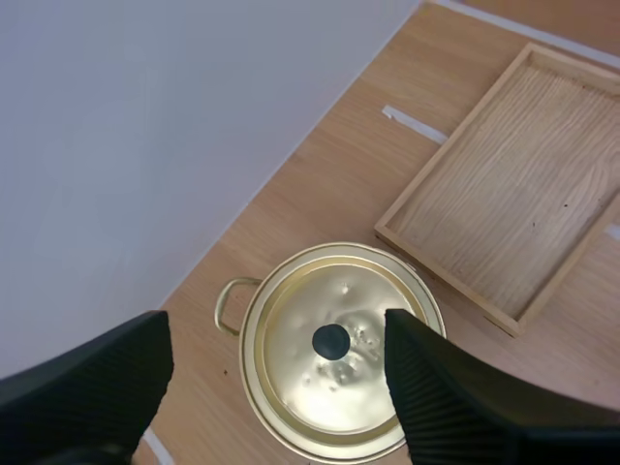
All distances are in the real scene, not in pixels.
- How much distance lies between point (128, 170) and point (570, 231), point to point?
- About 38.7 cm.
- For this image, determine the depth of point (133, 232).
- About 34.5 cm.
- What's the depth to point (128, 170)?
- About 30.2 cm.
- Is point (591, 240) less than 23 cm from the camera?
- No.
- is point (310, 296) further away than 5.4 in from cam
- Yes.
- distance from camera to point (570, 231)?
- About 34.0 cm.
